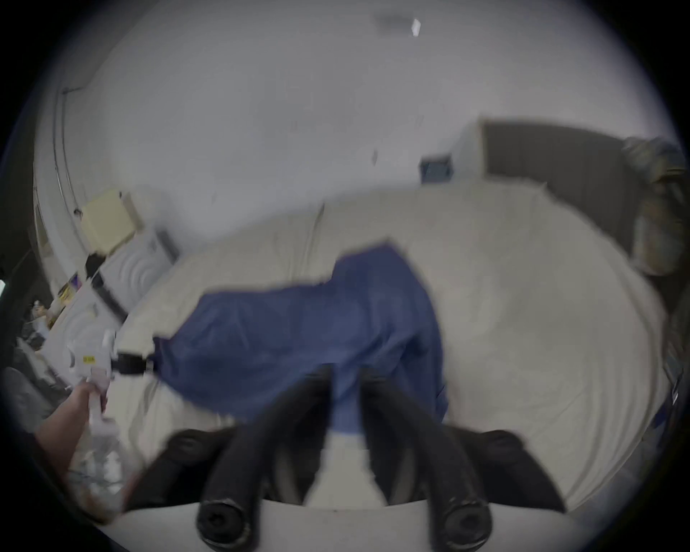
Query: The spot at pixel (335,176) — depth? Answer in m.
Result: 0.982 meters.
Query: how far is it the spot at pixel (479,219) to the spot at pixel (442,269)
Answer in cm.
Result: 25.8 centimeters.
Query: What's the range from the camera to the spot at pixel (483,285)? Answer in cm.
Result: 30.1 centimeters.
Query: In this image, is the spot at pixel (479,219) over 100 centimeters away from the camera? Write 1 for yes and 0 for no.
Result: 0
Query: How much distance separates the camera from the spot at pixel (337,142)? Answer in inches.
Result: 34.5 inches.
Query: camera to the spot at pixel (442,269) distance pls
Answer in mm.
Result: 364 millimeters.
